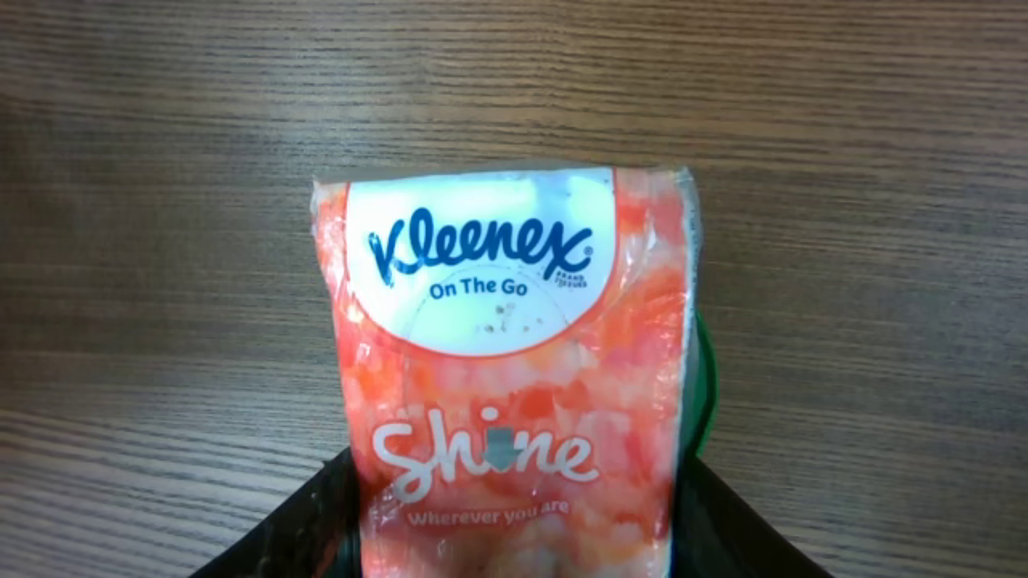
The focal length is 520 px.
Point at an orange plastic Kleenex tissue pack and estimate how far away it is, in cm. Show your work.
Pixel: (513, 370)
Edges: (341, 372), (683, 372)
Size in the image = 683 - 341 = 342 px
True size ≈ 4.8 cm
Depth = focal length · true size / size in the image = 520 · 4.8 / 342 = 7.3 cm
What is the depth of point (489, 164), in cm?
17.8
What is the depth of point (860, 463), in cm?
18.2
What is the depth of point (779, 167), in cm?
16.8
